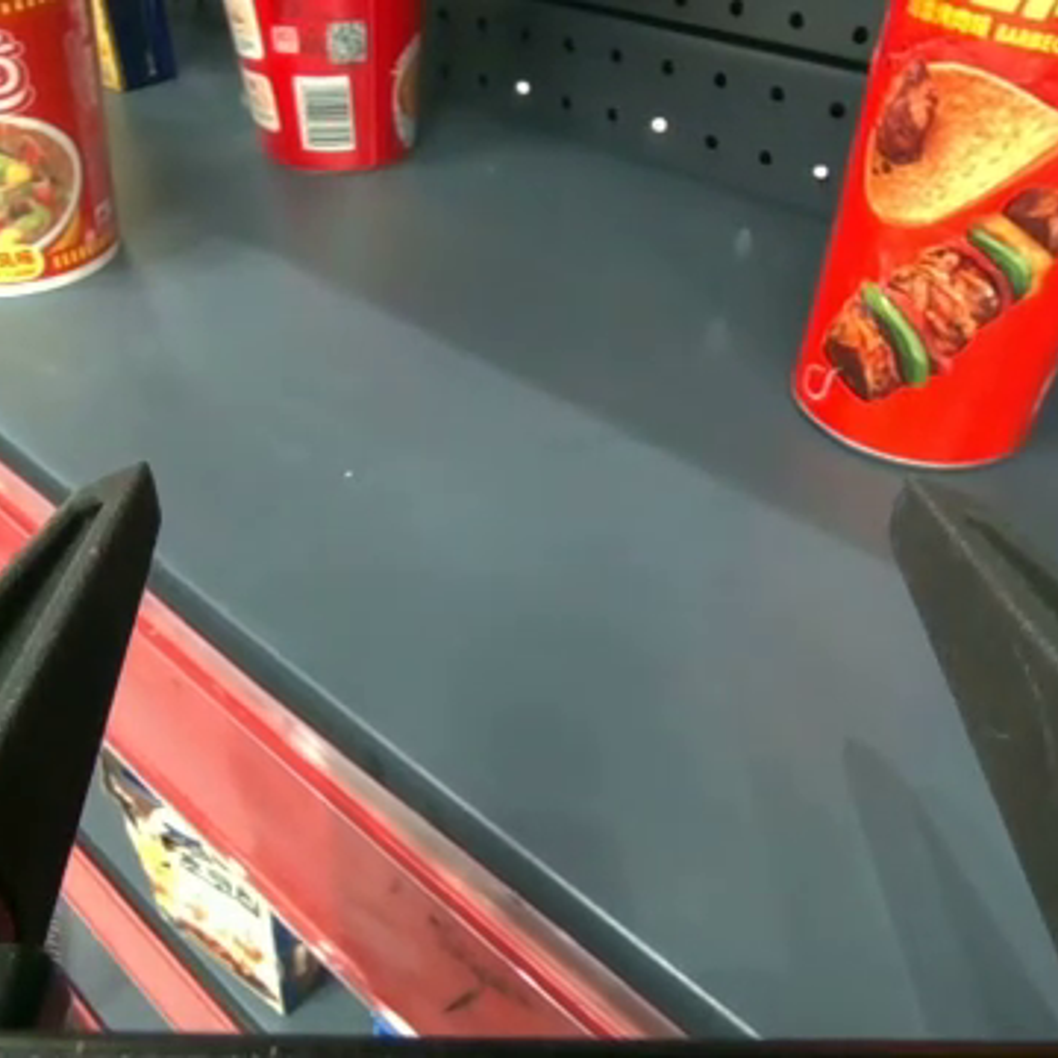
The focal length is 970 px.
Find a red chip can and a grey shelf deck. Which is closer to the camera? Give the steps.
Red chip can: at (327, 48), depth ≈ 34.5 cm
Grey shelf deck: at (521, 545), depth ≈ 22.4 cm
Compare the depths: 22.4 < 34.5
Answer: grey shelf deck
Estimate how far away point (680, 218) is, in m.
0.334
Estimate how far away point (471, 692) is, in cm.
19.5
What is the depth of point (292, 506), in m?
0.234
